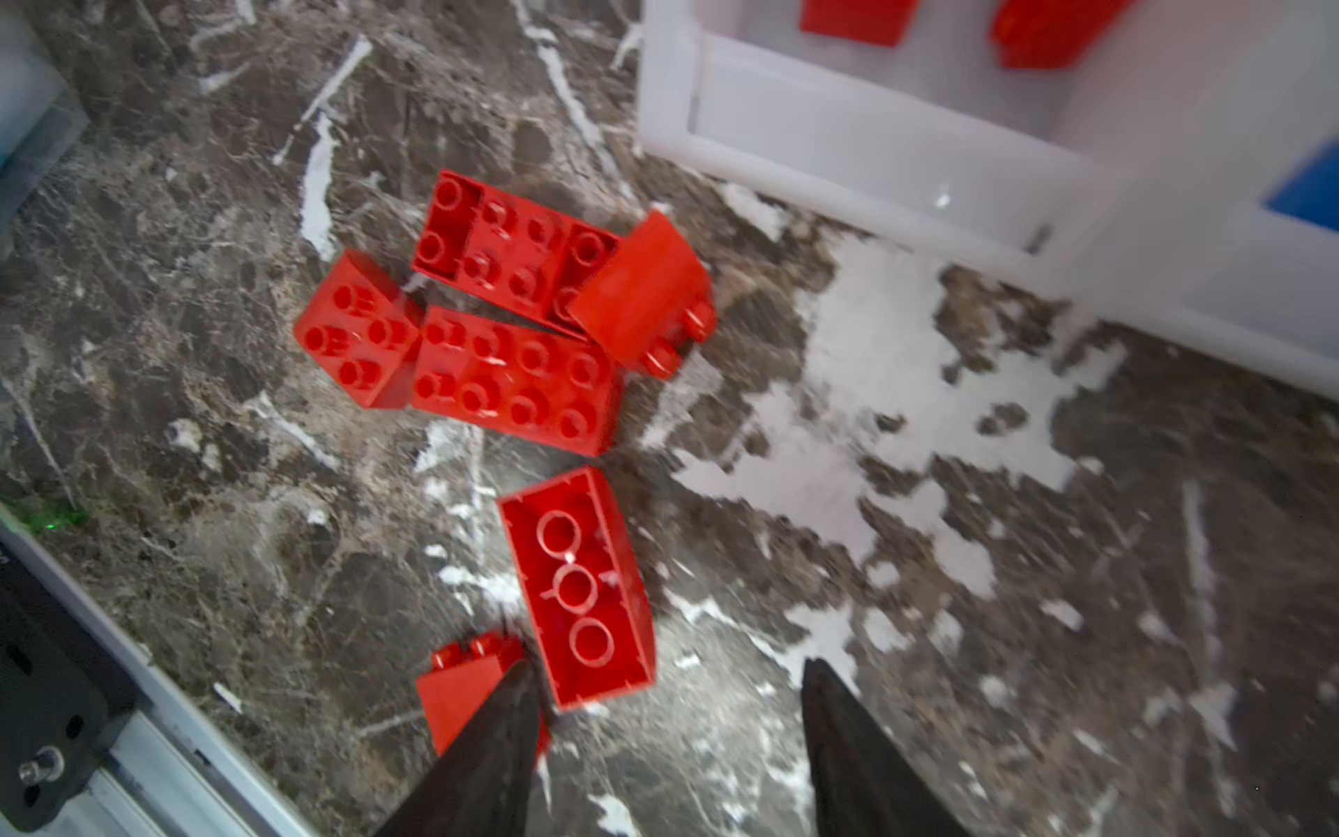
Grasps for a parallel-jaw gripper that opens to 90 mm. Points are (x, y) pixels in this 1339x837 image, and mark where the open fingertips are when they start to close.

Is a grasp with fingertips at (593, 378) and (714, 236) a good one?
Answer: Yes

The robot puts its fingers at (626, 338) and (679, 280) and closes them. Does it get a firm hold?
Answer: No

